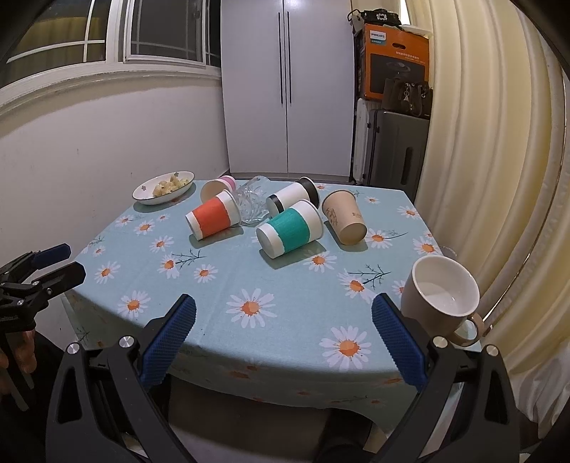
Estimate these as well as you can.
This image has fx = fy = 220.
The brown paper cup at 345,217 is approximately 6 cm in width.
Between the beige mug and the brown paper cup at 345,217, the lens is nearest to the beige mug.
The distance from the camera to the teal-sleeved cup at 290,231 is 33 cm.
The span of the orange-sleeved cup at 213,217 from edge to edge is 6 cm.
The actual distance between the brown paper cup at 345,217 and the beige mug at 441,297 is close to 20 cm.
